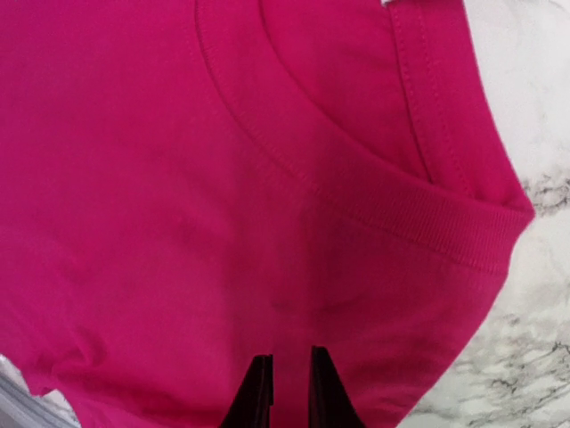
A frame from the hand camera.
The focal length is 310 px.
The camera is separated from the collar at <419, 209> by 9.6cm.
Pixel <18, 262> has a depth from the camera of 15.2cm.
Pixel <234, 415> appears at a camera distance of 6.3cm.
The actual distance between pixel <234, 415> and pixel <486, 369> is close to 10.7cm.
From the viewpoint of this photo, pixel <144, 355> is 13.7cm away.
